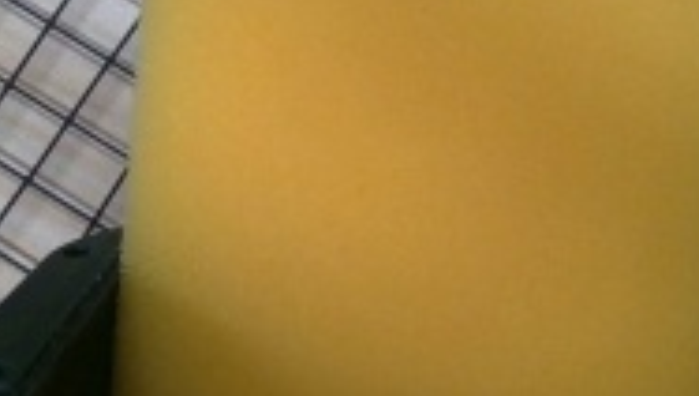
In this image, the depth of the spot at x=185, y=31 is roughly 8.5 centimetres.
The range from the camera to the spot at x=173, y=76 is 8.5 centimetres.
Straight-line distance, the spot at x=162, y=72 to the spot at x=185, y=31: 0.5 centimetres.
The depth of the spot at x=420, y=252 is 8.3 centimetres.
Along the camera's viewing axis, the spot at x=312, y=87 is 8.5 centimetres out.
